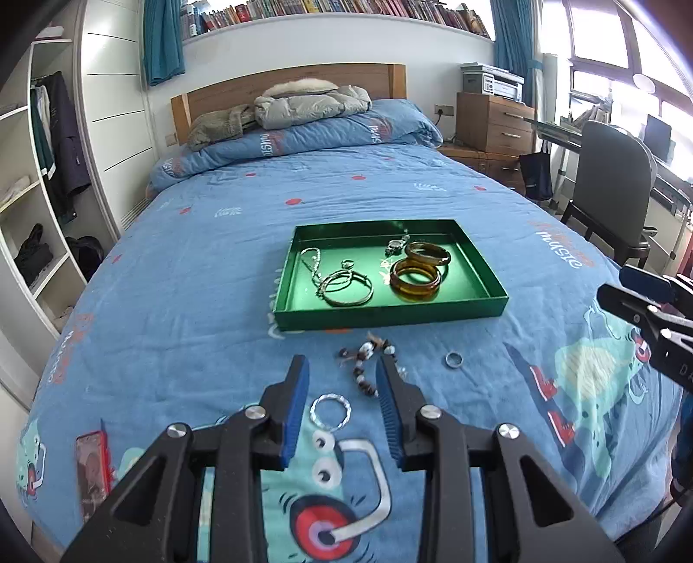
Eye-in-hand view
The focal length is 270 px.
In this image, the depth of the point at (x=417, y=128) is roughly one thousand one hundred eighty-seven millimetres.
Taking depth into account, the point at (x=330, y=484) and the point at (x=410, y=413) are one hundred eighty millimetres apart.
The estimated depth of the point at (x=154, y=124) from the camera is one thousand two hundred twenty-four millimetres.
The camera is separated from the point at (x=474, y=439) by sixty-nine millimetres.
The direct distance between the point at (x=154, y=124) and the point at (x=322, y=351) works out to two thousand nineteen millimetres.
